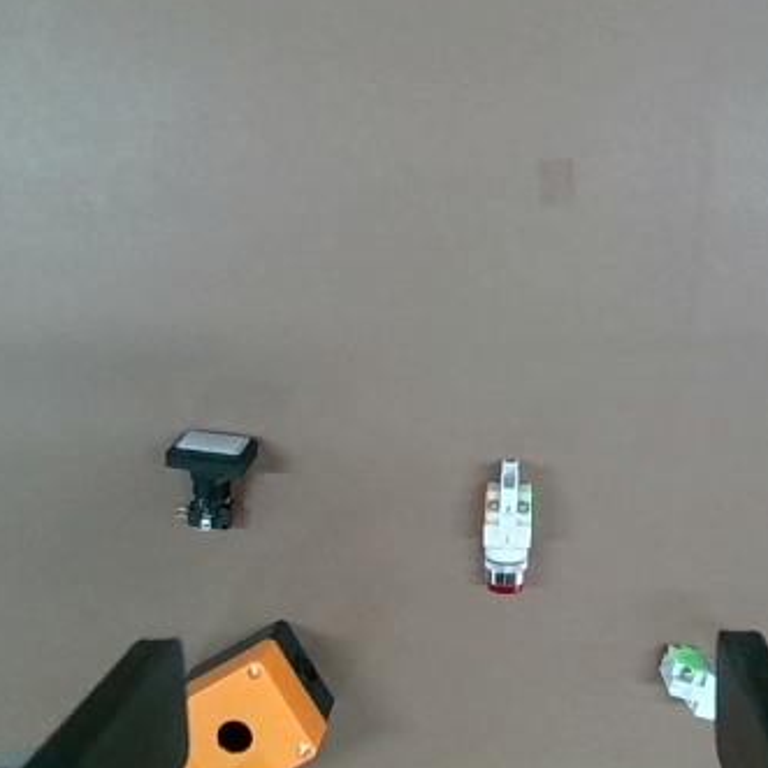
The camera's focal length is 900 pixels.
tool tip to the orange box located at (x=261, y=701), in tool frame
(Unit: centimetres) Use a full sentence. The move that takes the tool tip to the orange box, in its own frame, is 14.4 centimetres left, 20.5 centimetres down and 36.2 centimetres forward.
